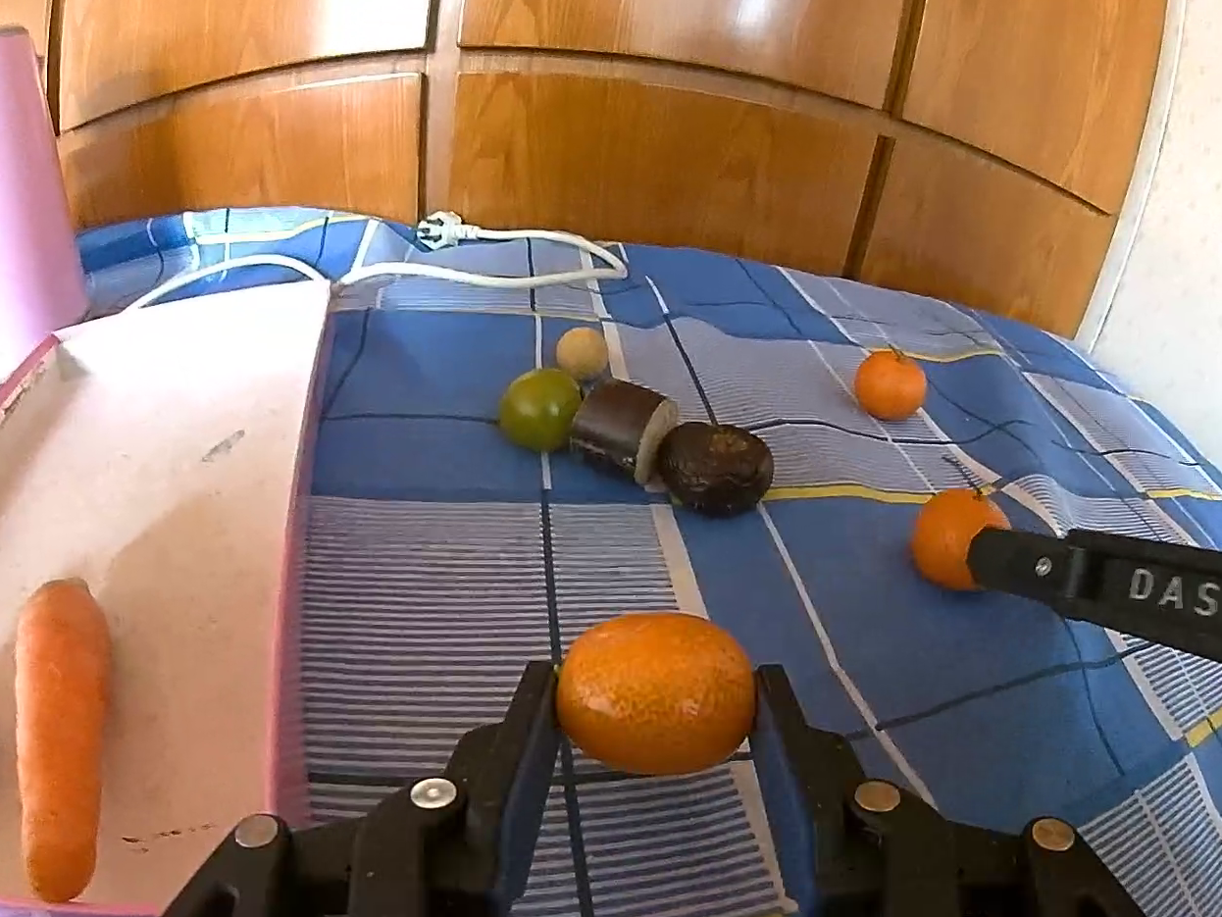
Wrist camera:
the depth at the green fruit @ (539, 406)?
The camera is 21.8 cm from the green fruit @ (539, 406).
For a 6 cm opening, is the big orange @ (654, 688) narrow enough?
yes
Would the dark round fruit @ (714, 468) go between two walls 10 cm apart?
yes
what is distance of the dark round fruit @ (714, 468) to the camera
Somewhere near 21.0 cm.
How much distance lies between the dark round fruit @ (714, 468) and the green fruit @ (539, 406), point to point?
~6.8 cm
